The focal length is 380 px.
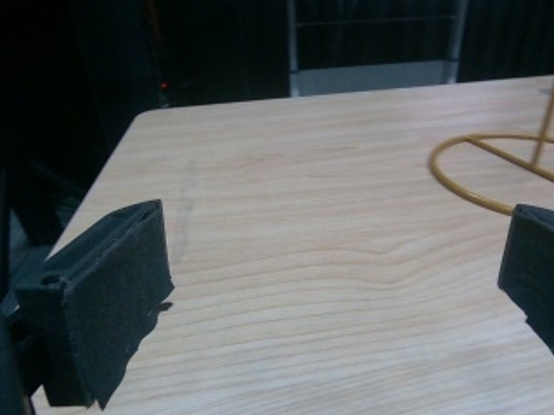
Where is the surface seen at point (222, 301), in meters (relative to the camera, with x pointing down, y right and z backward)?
(0.049, -0.028, -0.198)

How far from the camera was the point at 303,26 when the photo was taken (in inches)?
71.23

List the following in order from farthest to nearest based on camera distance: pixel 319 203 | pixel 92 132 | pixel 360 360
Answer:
pixel 92 132 → pixel 319 203 → pixel 360 360

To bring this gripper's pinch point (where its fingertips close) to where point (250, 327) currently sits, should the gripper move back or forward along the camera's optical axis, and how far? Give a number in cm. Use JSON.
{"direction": "forward", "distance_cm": 6.9}

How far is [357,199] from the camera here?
277 millimetres

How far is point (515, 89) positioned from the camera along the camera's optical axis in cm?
50.1

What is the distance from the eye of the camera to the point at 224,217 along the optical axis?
27.2cm

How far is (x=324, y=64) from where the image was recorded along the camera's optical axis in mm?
1910

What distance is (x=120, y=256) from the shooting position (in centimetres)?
7.4

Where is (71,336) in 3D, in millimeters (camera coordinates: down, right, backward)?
(21, -33, -62)

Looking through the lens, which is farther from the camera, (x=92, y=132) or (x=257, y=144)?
(x=92, y=132)

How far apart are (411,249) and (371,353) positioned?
0.080 m

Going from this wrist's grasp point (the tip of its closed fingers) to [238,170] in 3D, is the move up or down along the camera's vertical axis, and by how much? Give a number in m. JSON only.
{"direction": "up", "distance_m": 0.041}

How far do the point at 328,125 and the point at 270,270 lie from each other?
0.248 m

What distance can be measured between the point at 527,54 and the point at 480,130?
7.822 ft

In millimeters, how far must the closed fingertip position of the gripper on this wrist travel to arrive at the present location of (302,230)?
135

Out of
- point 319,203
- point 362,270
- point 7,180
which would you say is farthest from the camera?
point 7,180

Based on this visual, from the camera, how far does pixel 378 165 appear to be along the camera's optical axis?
0.324 metres

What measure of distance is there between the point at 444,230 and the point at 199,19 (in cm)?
174.6

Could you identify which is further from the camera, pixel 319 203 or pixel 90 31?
pixel 90 31

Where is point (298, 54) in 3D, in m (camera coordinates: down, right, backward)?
(-0.697, 0.101, -1.705)

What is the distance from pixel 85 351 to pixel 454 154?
13.22 inches

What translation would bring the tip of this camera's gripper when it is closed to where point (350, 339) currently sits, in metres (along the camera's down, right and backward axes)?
(0.053, 0.017, -0.057)

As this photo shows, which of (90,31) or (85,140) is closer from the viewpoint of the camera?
(90,31)

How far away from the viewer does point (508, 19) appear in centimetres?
207.1

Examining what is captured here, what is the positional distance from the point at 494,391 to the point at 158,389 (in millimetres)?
135

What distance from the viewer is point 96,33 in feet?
3.972
